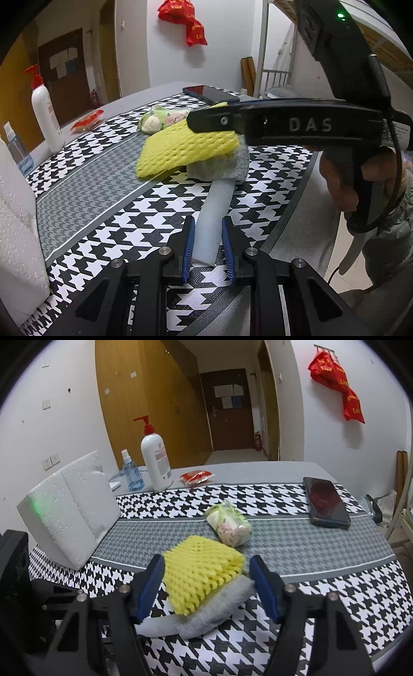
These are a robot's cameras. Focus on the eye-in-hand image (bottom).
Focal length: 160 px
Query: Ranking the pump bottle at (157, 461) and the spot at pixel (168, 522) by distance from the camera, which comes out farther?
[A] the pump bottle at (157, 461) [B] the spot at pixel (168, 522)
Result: A
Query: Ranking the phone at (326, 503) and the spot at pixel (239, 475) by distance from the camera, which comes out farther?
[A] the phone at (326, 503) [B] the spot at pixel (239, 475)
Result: B
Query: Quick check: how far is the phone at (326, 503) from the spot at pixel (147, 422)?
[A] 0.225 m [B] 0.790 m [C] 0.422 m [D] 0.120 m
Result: C
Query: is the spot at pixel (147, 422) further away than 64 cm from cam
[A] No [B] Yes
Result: A
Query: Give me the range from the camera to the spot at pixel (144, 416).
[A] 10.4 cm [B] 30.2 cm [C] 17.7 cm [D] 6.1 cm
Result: B
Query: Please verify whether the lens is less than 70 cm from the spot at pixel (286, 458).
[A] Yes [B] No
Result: B
